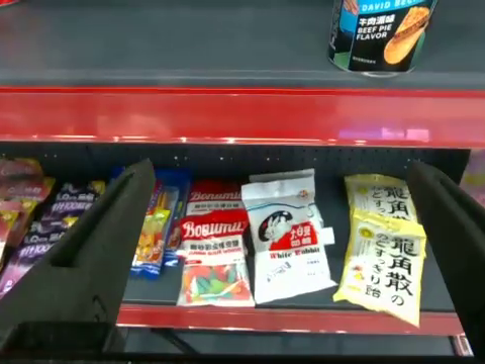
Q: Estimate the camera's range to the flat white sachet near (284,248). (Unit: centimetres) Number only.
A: 57.0
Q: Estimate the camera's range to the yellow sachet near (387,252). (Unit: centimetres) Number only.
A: 57.7
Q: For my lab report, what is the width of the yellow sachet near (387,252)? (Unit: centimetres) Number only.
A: 12.3
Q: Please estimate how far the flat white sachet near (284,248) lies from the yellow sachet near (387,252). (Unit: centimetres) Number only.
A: 18.0
